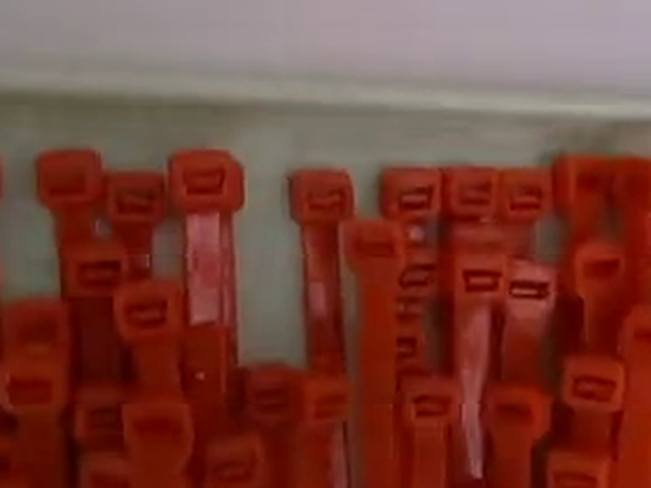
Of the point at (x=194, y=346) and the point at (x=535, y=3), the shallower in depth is the point at (x=194, y=346).
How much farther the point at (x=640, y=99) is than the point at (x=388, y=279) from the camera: 2.5 centimeters.
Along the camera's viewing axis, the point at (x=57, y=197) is 13.2 centimeters out.
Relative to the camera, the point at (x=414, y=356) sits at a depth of 14.4 centimeters.
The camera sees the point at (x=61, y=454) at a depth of 12.9 centimeters.
